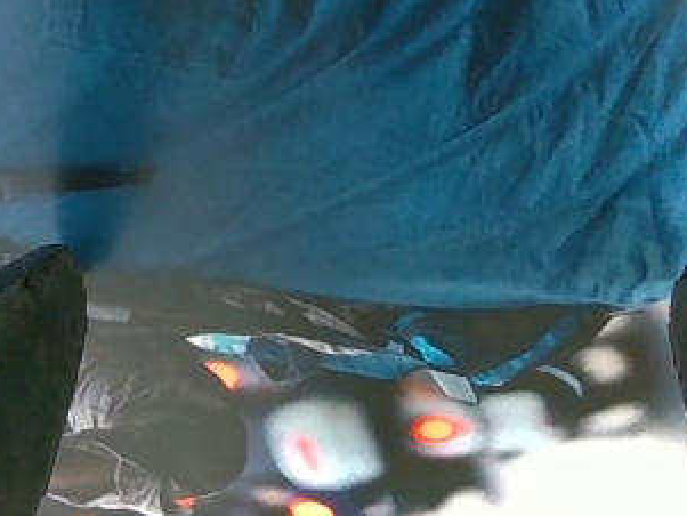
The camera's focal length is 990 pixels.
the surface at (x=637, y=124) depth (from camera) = 5.3 inches
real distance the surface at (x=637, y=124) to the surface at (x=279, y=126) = 2.0 inches
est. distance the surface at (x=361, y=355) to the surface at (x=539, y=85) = 2.3 inches
